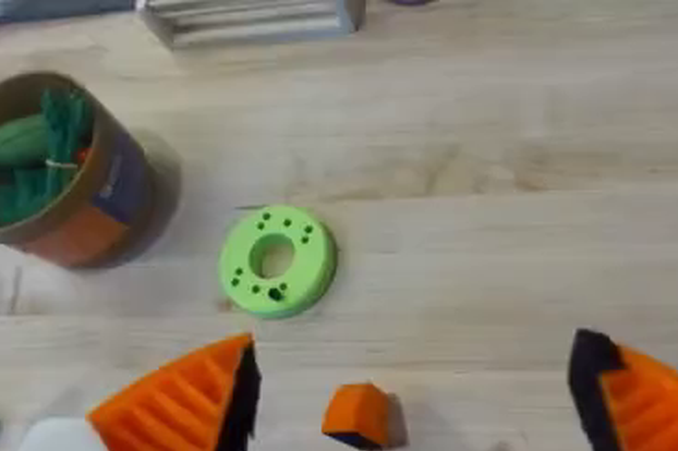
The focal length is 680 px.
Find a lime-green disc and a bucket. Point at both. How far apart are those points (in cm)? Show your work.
Lime-green disc: at (274, 296), depth ≈ 50.6 cm
Bucket: at (93, 220), depth ≈ 50.9 cm
Gap in the image plane ≈ 14.8 cm
Depth gap = 50.9 − 50.6 = 0.3 cm
Distance = √(gap in the image plane² + depth gap²) = √(14.8² + 0.3²) = 14.8 cm
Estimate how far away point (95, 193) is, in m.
0.494
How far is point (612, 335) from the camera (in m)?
0.458
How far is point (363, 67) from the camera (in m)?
0.572
